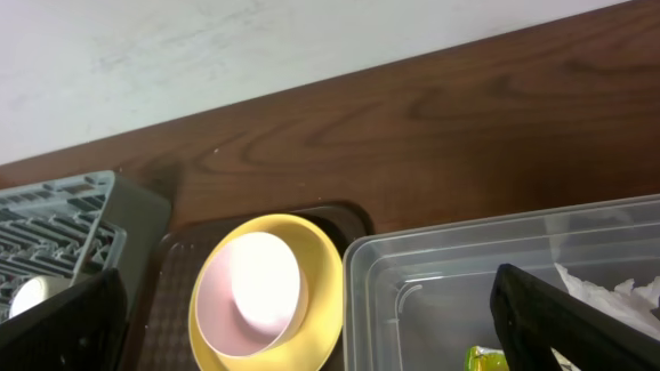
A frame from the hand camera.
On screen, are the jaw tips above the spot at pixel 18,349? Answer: Yes.
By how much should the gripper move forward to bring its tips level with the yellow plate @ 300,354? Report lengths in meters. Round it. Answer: 0.17 m.
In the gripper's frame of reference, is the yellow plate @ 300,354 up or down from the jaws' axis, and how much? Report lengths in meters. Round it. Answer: 0.23 m down.
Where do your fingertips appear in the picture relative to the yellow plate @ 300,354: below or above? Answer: Above.
